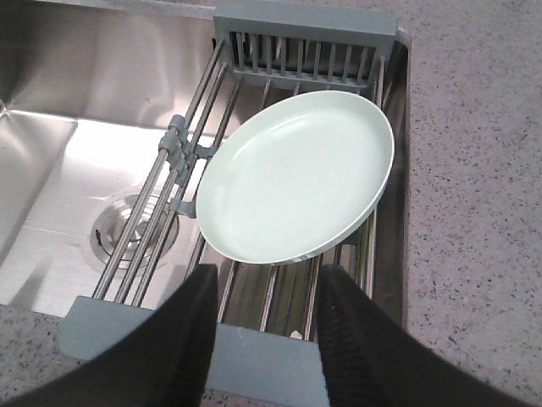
Question: How far does pixel (x=348, y=329) lie from the point of view of this shot in cm?
Answer: 9.8

Question: What's the length of the vector from pixel (x=525, y=71) to pixel (x=183, y=41) in cm?
Answer: 34.7

Question: Work out how far pixel (x=348, y=329) is from pixel (x=504, y=189). Report lengths in cm.
Answer: 25.2

Question: Find the real distance, not the image one, between pixel (x=436, y=52) and pixel (x=150, y=72). Report lengths in cm.
Answer: 33.3

Question: Checking: how far is pixel (x=183, y=41) from my camera right now in cm?
Answer: 47.8

